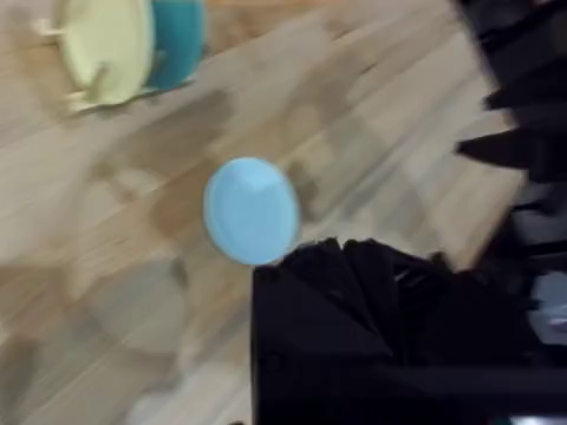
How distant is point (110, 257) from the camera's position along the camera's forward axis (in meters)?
0.355

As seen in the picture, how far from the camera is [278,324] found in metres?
0.139

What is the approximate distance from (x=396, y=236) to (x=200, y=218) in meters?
0.299

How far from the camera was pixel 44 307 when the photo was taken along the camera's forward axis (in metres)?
0.315

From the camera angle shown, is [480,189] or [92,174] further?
[480,189]

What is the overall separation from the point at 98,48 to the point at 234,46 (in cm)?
18.6

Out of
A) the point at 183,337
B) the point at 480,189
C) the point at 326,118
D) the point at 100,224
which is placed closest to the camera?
the point at 100,224

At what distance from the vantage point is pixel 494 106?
1.334ft

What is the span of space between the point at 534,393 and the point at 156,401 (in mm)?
318

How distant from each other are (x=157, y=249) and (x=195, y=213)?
0.179ft

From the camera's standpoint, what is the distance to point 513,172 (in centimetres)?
85.1

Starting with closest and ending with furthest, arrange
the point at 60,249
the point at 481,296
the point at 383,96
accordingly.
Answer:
1. the point at 481,296
2. the point at 60,249
3. the point at 383,96

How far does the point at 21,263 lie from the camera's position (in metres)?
0.312

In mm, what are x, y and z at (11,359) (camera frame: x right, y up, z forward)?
(-198, -107, 294)

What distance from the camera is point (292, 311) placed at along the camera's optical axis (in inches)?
5.71

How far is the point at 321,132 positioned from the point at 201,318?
0.281 meters

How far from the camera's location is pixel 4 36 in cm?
34.0

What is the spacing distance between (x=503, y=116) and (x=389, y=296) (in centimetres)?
83.7

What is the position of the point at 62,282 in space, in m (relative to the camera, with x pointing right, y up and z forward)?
(-0.176, -0.056, 0.327)

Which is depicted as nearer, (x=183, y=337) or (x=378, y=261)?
(x=378, y=261)

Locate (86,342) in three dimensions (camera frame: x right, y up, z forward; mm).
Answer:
(-157, -104, 329)

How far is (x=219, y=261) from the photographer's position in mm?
421
